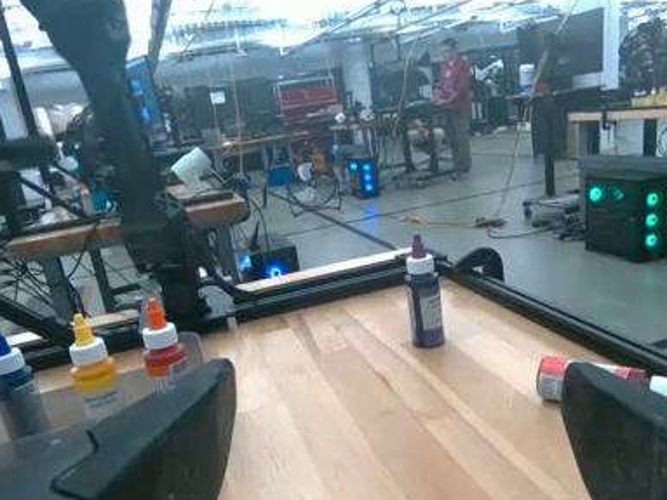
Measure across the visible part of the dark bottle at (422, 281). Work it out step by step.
Physical span ≈ 12.0 cm
Edge pixels: (418, 235), (429, 348)
Apparent span = √((429 − 418)² + (348 − 235)²) = 114 px
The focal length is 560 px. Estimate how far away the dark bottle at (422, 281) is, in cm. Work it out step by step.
Distance = focal length × physical span / apparent span = 560 × 12.0 / 114 = 58.9 cm
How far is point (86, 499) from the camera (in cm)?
5.9
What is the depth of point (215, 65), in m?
4.25
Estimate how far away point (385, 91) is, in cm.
461.3
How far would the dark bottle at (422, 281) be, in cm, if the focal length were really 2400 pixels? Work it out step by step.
Distance = focal length × physical span / apparent span = 2400 × 12.0 / 114 = 252.6 cm
